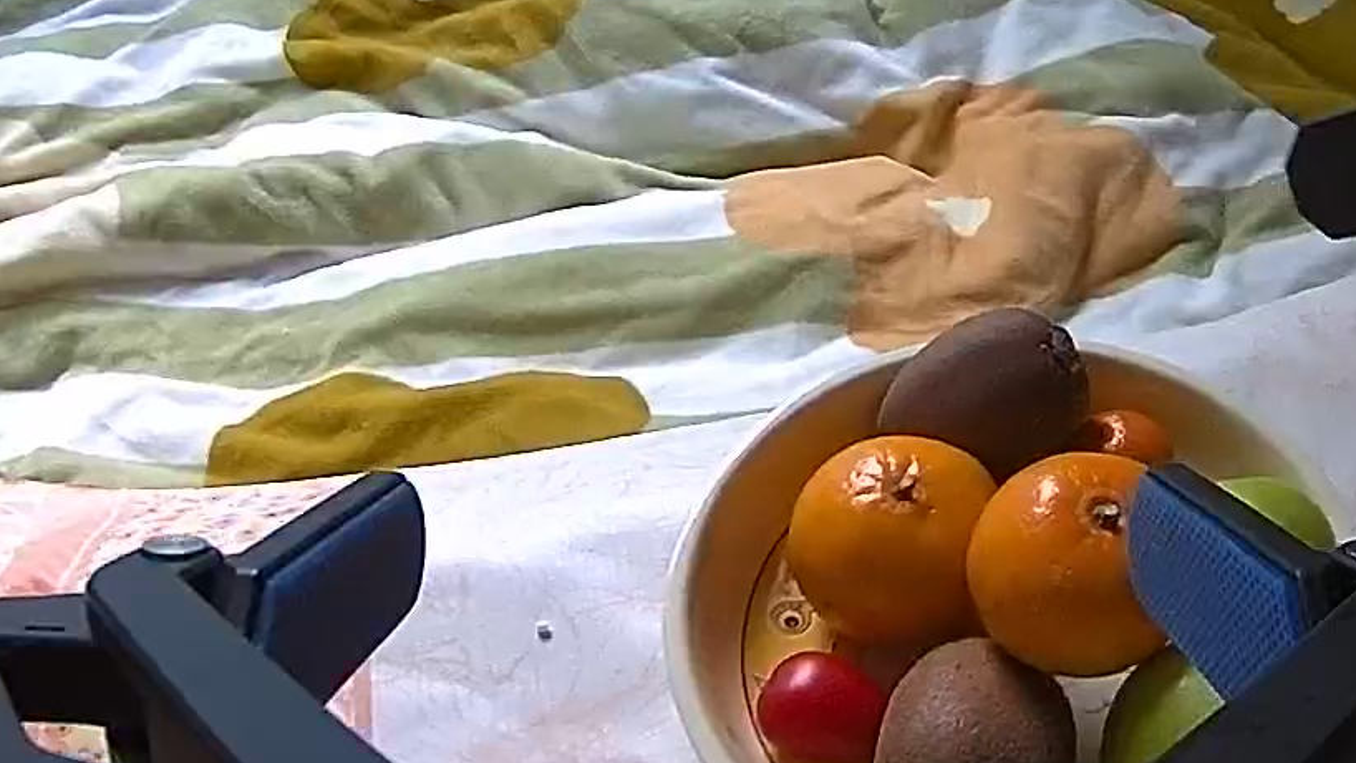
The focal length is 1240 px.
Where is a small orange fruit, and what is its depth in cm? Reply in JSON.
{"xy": [1046, 548], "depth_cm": 28.7}
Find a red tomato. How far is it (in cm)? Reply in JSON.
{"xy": [816, 705], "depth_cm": 30.7}
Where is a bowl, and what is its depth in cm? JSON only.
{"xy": [733, 607], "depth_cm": 35.0}
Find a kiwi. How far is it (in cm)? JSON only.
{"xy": [1002, 383], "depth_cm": 35.7}
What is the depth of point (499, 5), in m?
0.935
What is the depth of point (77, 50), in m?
0.974
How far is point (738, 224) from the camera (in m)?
0.765
